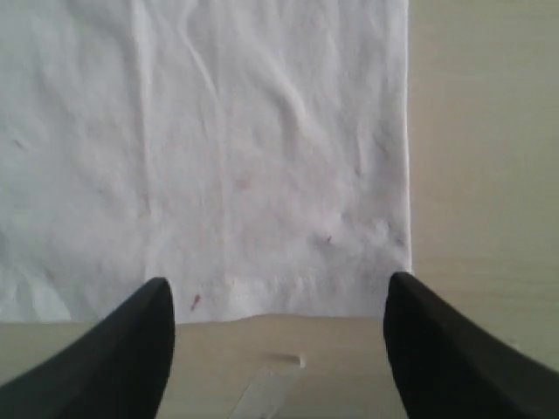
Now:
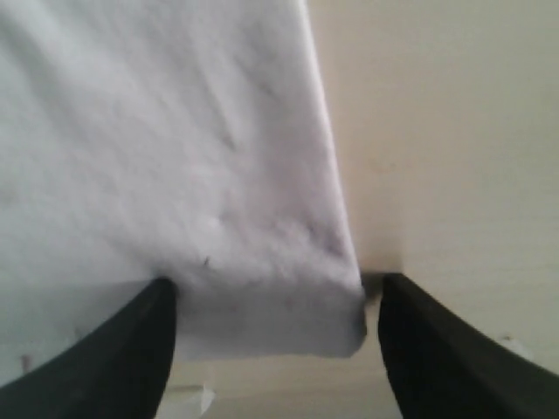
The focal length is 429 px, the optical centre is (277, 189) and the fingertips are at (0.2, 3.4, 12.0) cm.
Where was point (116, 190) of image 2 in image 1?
[297, 190]
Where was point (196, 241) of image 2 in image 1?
[327, 225]
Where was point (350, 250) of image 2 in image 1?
[409, 243]
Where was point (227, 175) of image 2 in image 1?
[352, 191]
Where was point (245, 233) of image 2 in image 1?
[354, 225]
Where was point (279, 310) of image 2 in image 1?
[361, 280]
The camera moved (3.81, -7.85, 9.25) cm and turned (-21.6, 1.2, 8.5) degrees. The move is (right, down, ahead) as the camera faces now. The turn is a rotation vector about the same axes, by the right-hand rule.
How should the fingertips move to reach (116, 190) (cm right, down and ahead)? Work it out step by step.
Match in image 1: (297, 190)
Lens distortion: small
With the camera's turn undone = (297, 190) rotated by (21.6, -1.2, -8.5) degrees = (276, 18)
Disparity in y = 18 - 190 = -172 px
Pixels from centre = 18 - 189 = -171 px
Depth = (focal length * move down - pixels from centre * move ahead) / disparity = (429 * (-7.85) - (-171) * 9.25) / (-172) = (-3367.65 - (-1581.75)) / (-172) = -1785.9 / (-172) = 10.4 cm
Right of the camera = (x - centre x) * depth / focal length = (116 - 277) * 10.4 / 429 = -3.9 cm
Down from the camera = (y - centre y) * depth / focal length = (190 - 189) * 10.4 / 429 = 0.0 cm
From the fingertips = (right, down, depth) - fingertips = (-3.9, 0.0, 10.4) - (0.2, 3.4, 12.0) = (-4.1, -3.4, -1.6) cm
Between the fingers? no
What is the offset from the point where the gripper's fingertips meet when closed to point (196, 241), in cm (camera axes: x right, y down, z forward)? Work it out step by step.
Match in image 1: (327, 225)
Lens distortion: small
With the camera's turn undone = (327, 225) rotated by (21.6, -1.2, -8.5) degrees = (312, 53)
Disparity in y = 53 - 241 = -188 px
Pixels from centre = 53 - 189 = -136 px
Depth = (focal length * move down - pixels from centre * move ahead) / disparity = (429 * (-7.85) - (-136) * 9.25) / (-188) = (-3367.65 - (-1258)) / (-188) = -2109.65 / (-188) = 11.2 cm
Right of the camera = (x - centre x) * depth / focal length = (196 - 277) * 11.2 / 429 = -2.1 cm
Down from the camera = (y - centre y) * depth / focal length = (241 - 189) * 11.2 / 429 = 1.4 cm
From the fingertips = (right, down, depth) - fingertips = (-2.1, 1.4, 11.2) - (0.2, 3.4, 12.0) = (-2.3, -2.0, -0.8) cm
Between the fingers? no
